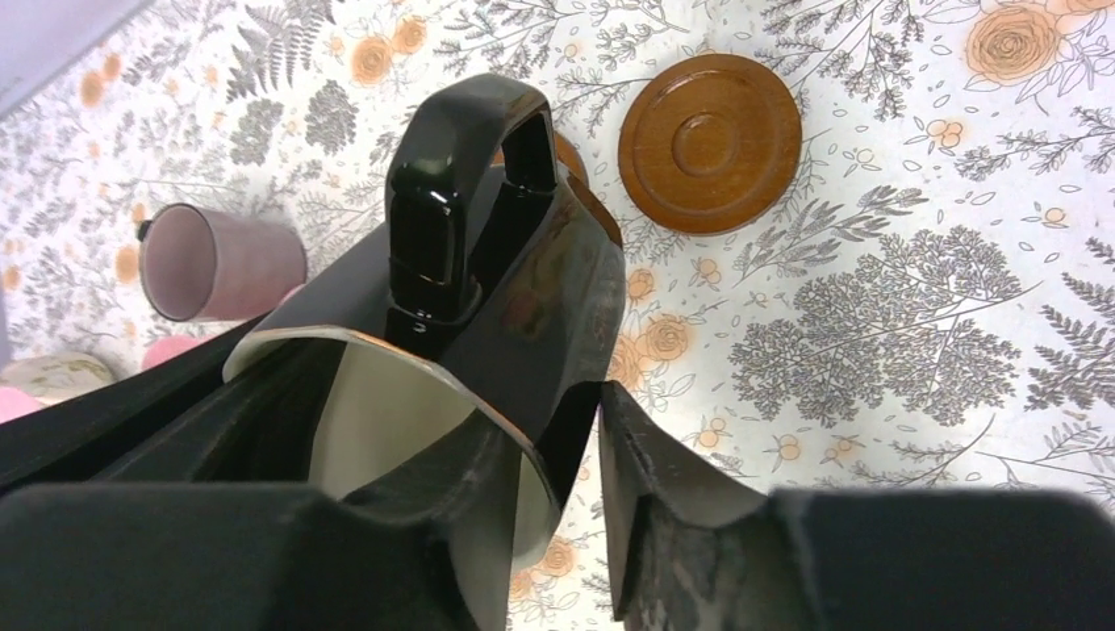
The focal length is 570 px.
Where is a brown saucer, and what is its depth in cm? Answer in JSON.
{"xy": [710, 134], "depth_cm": 34.5}
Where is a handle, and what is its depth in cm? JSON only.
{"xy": [485, 115], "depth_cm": 9.5}
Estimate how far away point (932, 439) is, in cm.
30.7
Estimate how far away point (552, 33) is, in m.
0.394
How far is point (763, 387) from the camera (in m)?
0.341
